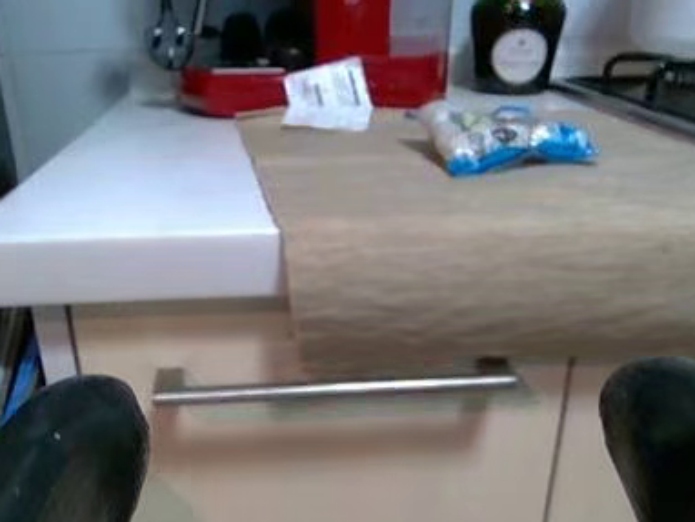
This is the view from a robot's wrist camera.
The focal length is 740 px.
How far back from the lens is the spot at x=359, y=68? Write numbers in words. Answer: six hundred ninety-seven millimetres
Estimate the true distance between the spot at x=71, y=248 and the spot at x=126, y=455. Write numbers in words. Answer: two hundred ninety-nine millimetres
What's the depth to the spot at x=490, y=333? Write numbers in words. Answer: three hundred ninety millimetres
